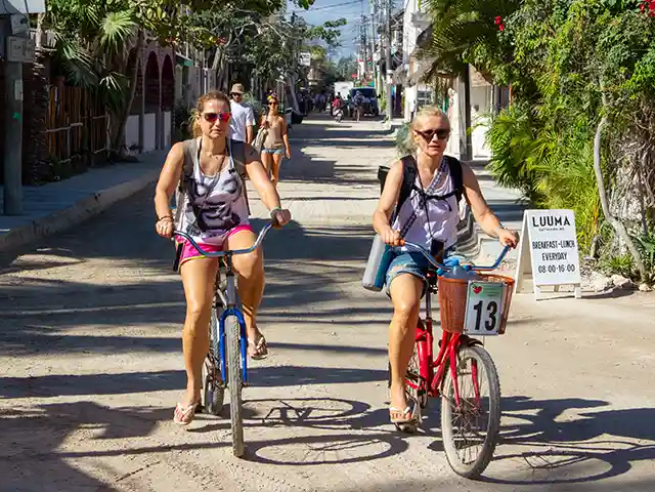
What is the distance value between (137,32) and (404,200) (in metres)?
22.4

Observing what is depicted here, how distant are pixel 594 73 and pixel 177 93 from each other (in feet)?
107

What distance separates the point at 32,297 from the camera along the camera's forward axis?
10.6 meters

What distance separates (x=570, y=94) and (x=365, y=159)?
22.5m

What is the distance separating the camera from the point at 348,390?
290 inches

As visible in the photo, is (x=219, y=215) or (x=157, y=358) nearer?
(x=219, y=215)

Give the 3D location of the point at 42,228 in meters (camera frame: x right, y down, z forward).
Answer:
(-3.50, -0.22, 15.28)

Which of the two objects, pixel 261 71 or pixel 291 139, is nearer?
pixel 291 139

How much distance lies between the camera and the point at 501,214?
1705 centimetres

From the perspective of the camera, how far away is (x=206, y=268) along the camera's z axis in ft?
20.0

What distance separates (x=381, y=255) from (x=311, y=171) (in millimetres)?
22920

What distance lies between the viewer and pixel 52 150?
22.6m

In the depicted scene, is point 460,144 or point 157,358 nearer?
point 157,358

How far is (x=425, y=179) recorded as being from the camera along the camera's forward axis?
620cm

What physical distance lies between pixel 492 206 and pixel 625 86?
6.98 meters

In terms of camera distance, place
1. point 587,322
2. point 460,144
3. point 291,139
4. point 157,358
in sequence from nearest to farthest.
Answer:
1. point 157,358
2. point 587,322
3. point 460,144
4. point 291,139

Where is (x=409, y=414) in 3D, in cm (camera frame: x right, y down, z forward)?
(41, 84, 619)

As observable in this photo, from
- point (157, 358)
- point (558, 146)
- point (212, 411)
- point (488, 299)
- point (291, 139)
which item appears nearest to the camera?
point (488, 299)

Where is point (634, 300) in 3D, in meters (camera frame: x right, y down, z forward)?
(2.71, 0.48, 11.04)

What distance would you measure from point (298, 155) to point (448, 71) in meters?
12.0

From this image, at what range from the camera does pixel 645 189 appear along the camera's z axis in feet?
40.5

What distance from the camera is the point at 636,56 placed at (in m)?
11.4

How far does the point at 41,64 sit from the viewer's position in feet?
69.4
